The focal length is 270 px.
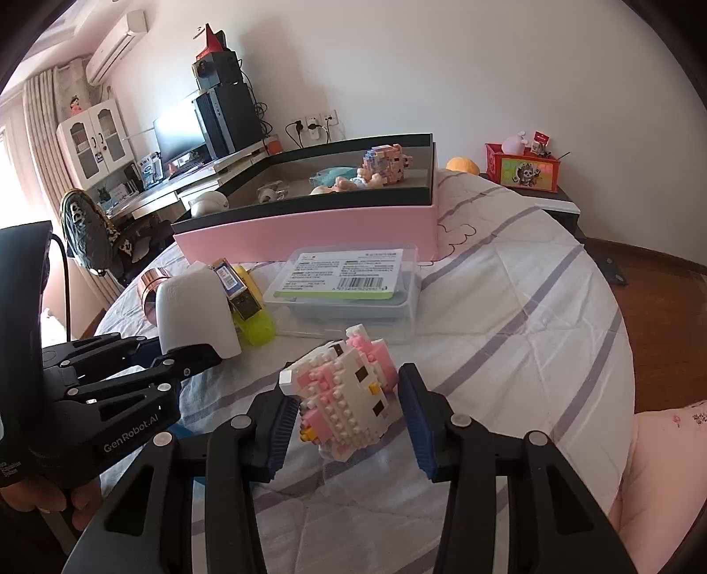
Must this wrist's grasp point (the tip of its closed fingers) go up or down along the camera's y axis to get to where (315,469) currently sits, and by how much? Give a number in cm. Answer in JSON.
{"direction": "down", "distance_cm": 3.9}

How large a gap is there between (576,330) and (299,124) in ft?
4.95

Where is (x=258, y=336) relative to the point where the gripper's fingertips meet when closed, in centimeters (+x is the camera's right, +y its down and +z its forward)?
(-5.9, -1.5, 4.0)

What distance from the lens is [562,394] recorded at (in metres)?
0.10

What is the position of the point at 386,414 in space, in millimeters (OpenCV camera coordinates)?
(16, 45, 103)

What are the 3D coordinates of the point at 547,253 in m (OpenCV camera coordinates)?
(0.160, -0.039, 0.174)

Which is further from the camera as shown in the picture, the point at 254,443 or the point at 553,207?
the point at 553,207

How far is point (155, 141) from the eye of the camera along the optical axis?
4.738ft

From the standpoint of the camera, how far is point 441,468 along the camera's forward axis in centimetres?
6.2

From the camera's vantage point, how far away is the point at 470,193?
274 mm

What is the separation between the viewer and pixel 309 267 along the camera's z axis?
0.17 metres

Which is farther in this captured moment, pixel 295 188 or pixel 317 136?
pixel 317 136

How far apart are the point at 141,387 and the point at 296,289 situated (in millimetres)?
103

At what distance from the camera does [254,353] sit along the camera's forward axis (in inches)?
6.64

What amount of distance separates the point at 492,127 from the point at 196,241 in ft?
4.44

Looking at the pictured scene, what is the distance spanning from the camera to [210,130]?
0.99 m

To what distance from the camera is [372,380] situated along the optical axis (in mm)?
102

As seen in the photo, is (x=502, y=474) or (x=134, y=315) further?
(x=134, y=315)

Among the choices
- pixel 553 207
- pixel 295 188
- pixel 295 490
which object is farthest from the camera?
pixel 553 207

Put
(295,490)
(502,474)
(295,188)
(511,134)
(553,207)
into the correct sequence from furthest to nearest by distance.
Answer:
1. (511,134)
2. (553,207)
3. (295,188)
4. (295,490)
5. (502,474)

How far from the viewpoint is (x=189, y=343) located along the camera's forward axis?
0.14 meters

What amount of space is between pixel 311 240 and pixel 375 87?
1260 mm

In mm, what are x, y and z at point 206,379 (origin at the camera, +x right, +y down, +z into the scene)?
(-94, 51, 159)

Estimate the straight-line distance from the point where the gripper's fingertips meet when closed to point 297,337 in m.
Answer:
0.06

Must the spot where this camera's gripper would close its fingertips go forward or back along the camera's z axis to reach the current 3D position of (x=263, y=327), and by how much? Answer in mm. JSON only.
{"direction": "forward", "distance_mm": 40}

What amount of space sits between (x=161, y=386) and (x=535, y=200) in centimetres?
123.4

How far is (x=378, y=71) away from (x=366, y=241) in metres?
1.28
